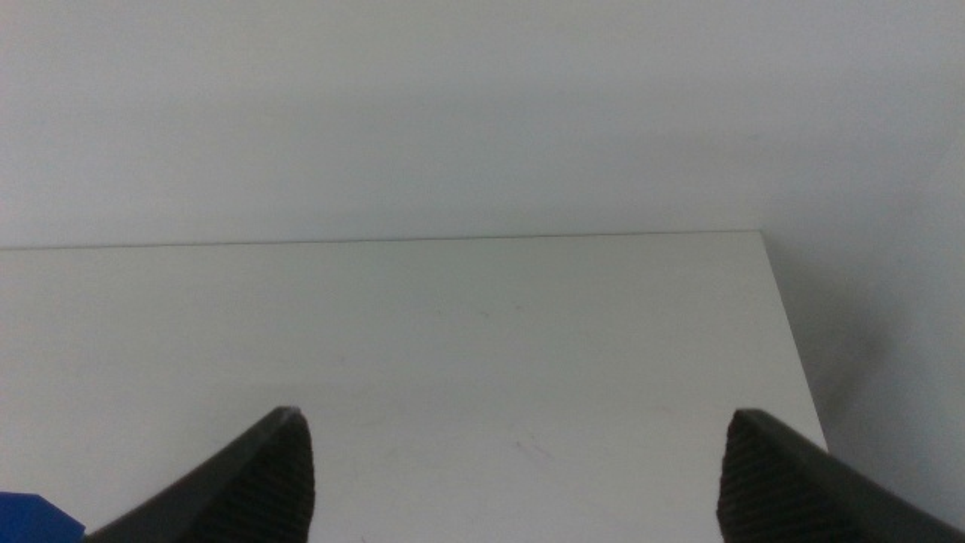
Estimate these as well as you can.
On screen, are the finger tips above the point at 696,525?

yes

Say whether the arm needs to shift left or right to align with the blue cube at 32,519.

left

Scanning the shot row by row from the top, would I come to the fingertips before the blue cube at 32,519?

yes

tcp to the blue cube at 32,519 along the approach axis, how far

about 0.212 metres

